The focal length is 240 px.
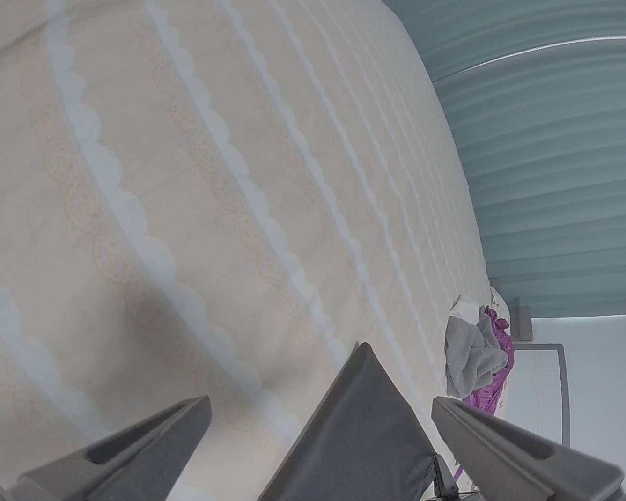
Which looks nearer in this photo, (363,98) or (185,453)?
(185,453)

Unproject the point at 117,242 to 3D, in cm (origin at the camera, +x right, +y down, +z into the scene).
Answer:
(-9.5, -0.7, 10.1)

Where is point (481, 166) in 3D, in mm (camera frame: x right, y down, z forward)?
(963, -520, 1217)

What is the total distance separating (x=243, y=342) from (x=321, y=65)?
0.310 metres

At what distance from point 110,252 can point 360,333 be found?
0.207m

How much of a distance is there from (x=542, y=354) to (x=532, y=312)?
0.391 m

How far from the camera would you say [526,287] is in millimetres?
1290

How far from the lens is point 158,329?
0.106 meters

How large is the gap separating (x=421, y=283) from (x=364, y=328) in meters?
0.178

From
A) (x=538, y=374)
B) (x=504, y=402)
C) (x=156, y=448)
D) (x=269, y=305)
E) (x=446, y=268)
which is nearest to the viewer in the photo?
(x=156, y=448)

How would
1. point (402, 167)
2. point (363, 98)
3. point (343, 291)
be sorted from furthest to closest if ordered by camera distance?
point (402, 167) > point (363, 98) > point (343, 291)

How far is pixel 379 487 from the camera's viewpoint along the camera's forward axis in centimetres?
18.0

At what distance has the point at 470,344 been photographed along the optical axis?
16.34 inches

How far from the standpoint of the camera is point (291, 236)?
18.3 centimetres

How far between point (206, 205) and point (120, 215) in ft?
0.160

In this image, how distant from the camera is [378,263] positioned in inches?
10.51

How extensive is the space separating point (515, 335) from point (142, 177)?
6.204 ft

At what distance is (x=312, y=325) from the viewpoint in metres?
0.181

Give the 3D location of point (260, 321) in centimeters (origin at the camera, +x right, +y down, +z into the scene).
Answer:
(-3.4, 4.5, 15.0)

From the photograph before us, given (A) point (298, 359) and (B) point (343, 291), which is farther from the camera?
(B) point (343, 291)

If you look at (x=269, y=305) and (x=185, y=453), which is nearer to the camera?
(x=185, y=453)

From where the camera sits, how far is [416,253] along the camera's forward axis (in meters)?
0.359

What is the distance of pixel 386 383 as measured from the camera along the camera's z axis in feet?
0.714
